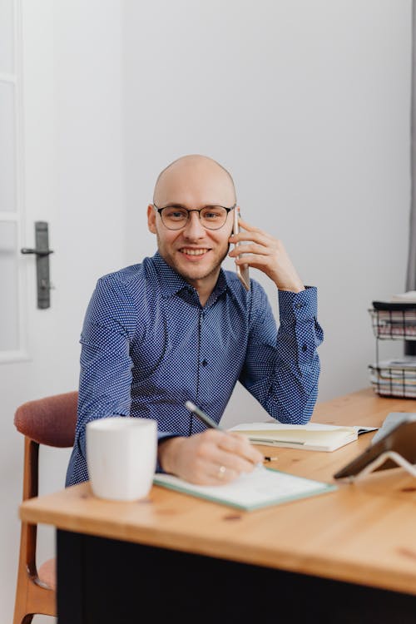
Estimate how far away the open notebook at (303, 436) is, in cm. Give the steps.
Endpoints: (230, 430), (357, 438)
True span ≈ 24.2 cm
Span in pixels = √((357 − 230)² + (438 − 430)²) = 127 px
Focal length ≈ 750 px
Depth = focal length × true span ÷ span in pixels = 750 × 24.2 ÷ 127 = 142.9 cm
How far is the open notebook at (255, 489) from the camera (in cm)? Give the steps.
Endpoints: (154, 477), (335, 488)
True span ≈ 24.1 cm
Span in pixels = √((335 − 154)² + (488 − 477)²) = 181 px
Depth = focal length × true span ÷ span in pixels = 750 × 24.1 ÷ 181 = 99.9 cm
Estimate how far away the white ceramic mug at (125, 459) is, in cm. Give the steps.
Endpoints: (121, 417), (121, 501)
True span ≈ 10.6 cm
Span in pixels = 501 − 417 = 84 px
Depth = focal length × true span ÷ span in pixels = 750 × 10.6 ÷ 84 = 94.6 cm
